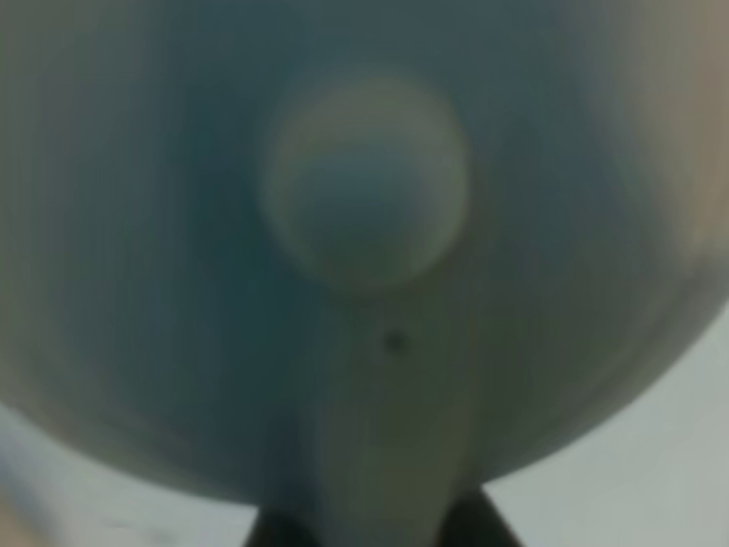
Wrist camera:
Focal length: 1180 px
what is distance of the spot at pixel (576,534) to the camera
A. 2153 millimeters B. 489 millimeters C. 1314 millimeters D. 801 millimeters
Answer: B.
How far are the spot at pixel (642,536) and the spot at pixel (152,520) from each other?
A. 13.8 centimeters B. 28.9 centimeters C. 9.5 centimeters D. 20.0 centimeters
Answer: B.
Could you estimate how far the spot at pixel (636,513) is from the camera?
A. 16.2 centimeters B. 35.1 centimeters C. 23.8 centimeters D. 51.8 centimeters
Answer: D.
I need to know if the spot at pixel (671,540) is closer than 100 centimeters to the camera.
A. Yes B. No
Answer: A.
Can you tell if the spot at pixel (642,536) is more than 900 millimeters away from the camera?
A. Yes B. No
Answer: B.
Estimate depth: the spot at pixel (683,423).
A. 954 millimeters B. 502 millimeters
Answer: B.
